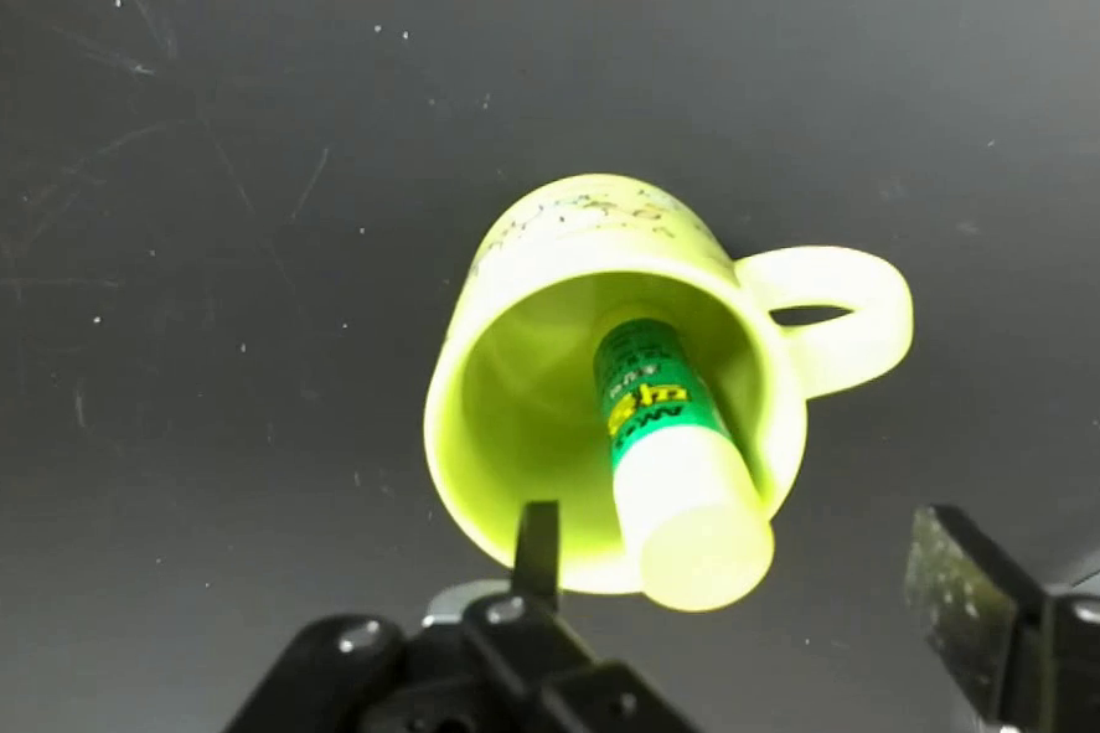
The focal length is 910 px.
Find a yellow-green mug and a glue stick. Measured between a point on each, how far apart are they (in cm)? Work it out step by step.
Yellow-green mug: pixel (598, 243), depth ≈ 20.1 cm
Glue stick: pixel (691, 516), depth ≈ 18.9 cm
Difference across the image ≈ 6.2 cm
Depth difference = 20.1 - 18.9 = 1.2 cm
Straight-line distance = √(difference across the image² + depth difference²) = √(6.2² + 1.2²) = 6.3 cm
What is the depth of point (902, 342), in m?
0.224
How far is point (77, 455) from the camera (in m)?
0.314
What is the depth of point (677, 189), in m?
0.277
